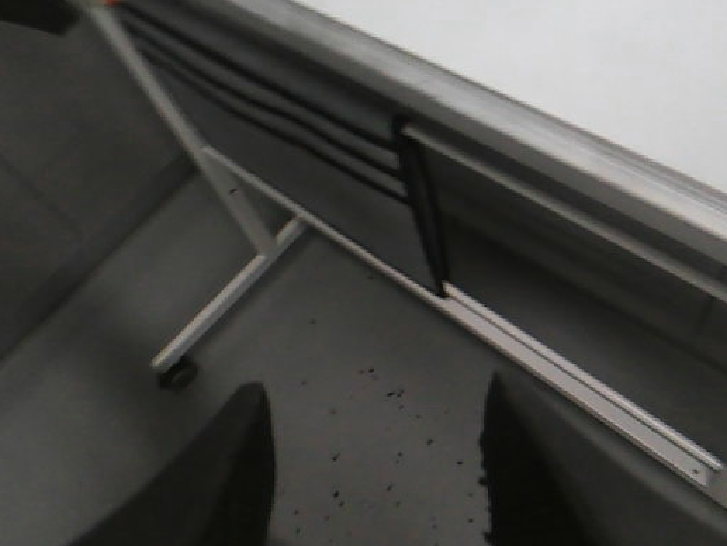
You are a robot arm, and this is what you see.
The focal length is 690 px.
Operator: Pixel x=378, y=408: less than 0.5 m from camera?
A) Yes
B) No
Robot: B
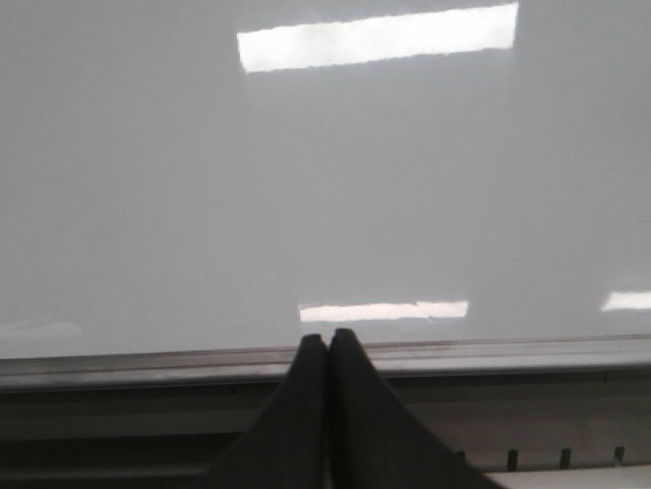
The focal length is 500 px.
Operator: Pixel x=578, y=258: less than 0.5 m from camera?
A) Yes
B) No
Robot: A
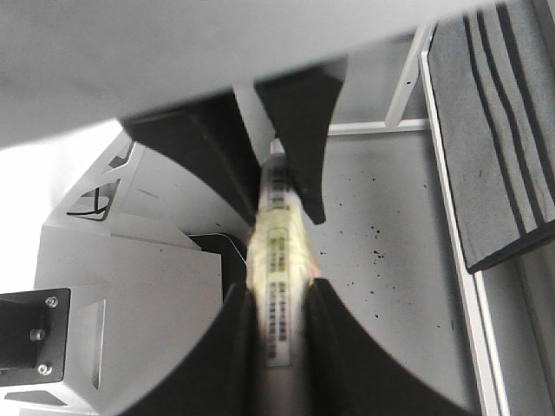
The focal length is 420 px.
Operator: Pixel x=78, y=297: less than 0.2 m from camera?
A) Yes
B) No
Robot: B
